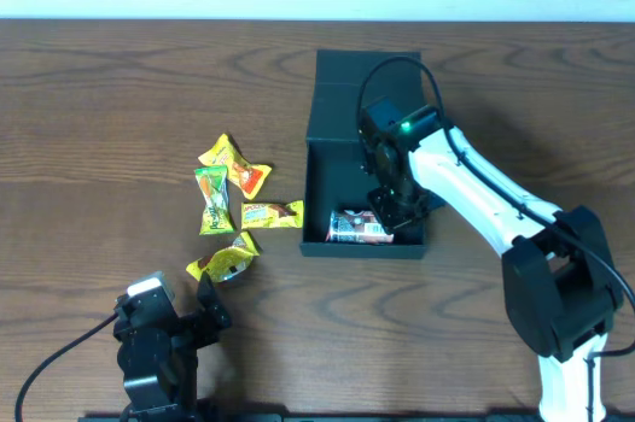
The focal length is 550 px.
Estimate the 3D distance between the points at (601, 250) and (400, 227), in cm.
33.0
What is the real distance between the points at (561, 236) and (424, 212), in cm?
28.6
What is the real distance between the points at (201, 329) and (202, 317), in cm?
2.4
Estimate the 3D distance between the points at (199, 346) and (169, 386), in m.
0.14
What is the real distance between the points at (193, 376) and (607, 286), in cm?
47.9
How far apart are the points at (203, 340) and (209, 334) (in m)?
0.01
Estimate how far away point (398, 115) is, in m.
0.70
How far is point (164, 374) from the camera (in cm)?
59.1
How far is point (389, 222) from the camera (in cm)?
77.2
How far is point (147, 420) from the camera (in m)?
0.61
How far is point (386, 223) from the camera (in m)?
0.77
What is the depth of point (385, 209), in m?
0.78
